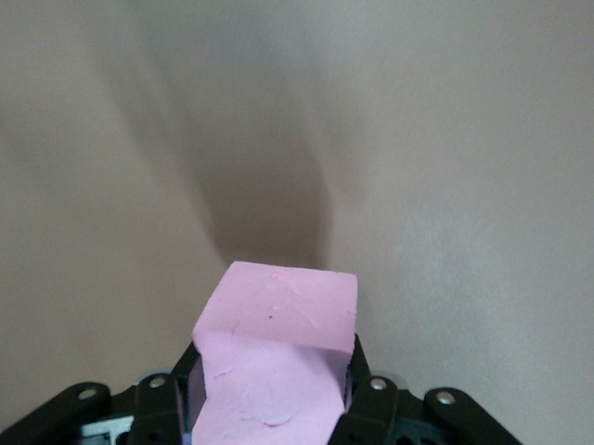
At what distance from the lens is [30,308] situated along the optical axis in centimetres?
28.9

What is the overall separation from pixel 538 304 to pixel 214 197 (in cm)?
22.0

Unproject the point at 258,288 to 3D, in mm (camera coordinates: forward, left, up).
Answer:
(155, 18, -27)

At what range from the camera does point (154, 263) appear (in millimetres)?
259

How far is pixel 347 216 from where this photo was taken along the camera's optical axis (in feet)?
0.749

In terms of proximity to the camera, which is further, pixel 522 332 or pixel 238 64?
pixel 522 332

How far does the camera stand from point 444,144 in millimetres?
207

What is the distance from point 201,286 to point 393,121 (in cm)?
17.0

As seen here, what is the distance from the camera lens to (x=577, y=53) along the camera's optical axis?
18.5 centimetres

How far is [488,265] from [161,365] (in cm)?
25.3

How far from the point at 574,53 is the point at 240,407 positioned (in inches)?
9.21

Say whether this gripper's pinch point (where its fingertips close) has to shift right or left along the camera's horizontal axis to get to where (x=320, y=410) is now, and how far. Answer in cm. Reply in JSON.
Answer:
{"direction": "right", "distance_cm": 1.8}

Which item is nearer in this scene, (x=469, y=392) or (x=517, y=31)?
(x=517, y=31)

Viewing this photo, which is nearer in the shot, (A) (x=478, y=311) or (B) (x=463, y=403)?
(B) (x=463, y=403)

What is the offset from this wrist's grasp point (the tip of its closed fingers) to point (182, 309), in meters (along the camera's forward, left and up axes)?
(0.104, 0.077, 0.000)

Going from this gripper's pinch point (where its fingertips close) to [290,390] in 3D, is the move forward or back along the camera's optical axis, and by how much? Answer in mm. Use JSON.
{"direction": "back", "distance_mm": 34}

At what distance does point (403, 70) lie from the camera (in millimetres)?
199

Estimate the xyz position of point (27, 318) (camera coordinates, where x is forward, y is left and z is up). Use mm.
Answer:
(293, 224, -76)

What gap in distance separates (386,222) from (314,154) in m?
0.062

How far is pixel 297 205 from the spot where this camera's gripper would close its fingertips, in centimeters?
10.1

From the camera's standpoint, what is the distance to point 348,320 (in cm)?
13.8

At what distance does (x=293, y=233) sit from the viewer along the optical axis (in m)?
0.237

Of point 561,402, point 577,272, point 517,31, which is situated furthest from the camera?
point 561,402

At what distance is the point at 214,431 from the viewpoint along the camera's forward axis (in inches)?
5.57

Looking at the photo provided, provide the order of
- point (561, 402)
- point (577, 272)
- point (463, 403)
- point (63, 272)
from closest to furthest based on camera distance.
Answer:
1. point (463, 403)
2. point (577, 272)
3. point (561, 402)
4. point (63, 272)

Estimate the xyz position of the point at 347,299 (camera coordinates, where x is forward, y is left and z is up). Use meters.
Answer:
(0.150, -0.020, -0.031)

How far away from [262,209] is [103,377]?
0.682 feet
